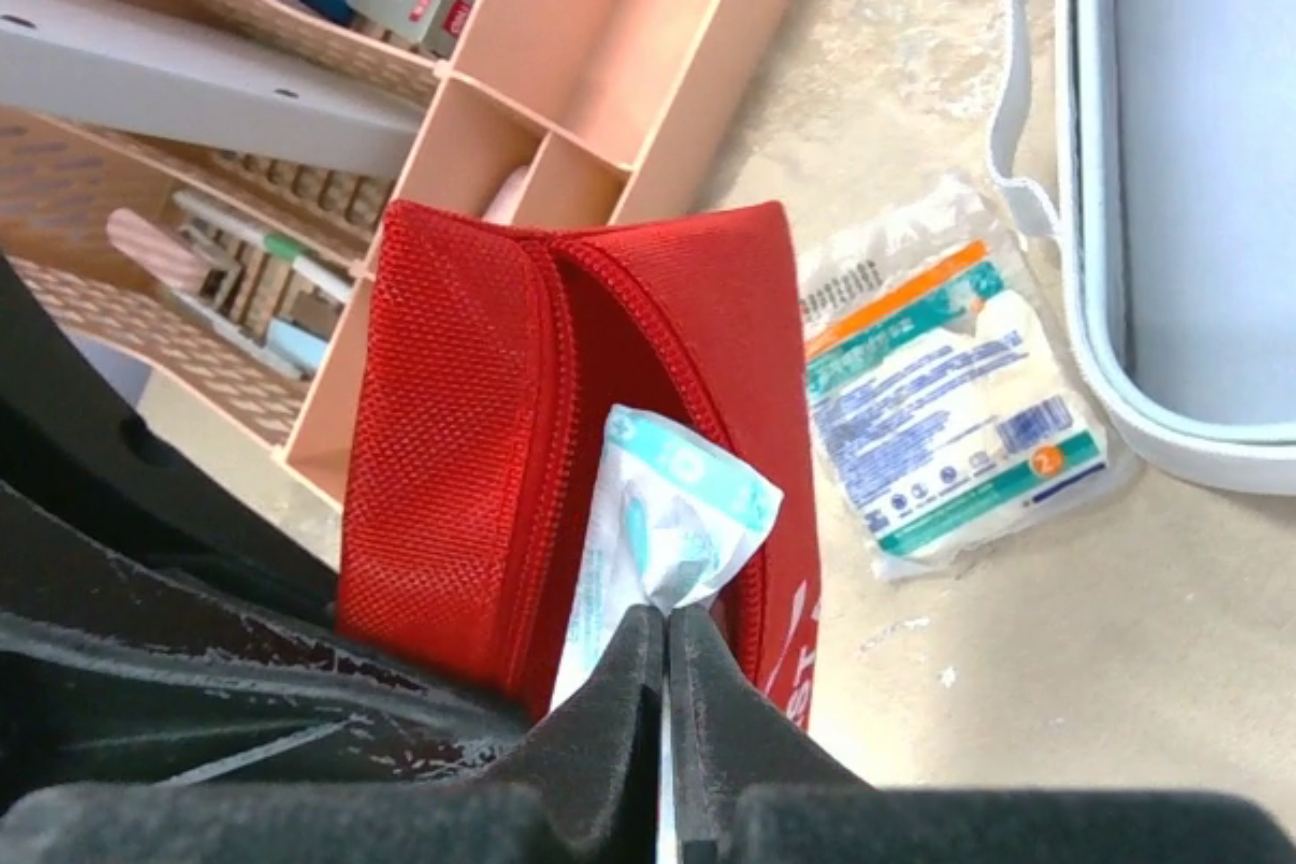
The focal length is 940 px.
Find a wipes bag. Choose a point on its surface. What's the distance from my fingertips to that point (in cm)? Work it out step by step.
Where the fingertips would meet: pixel (667, 622), depth ≈ 15.0 cm
Wipes bag: pixel (966, 441), depth ≈ 31.6 cm
Forward = object depth - fingertip depth = 31.6 - 15.0 = 16.6 cm
Right of the fingertips ≈ 9.9 cm
Down from the fingertips ≈ -4.4 cm
Straight-line distance = sqrt(forward^2 + right^2 + down^2) = sqrt(16.6^2 + 9.9^2 + (-4.4)^2) = 19.8 cm
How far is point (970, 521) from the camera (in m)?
0.316
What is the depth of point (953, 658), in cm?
32.9
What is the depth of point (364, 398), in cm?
13.0
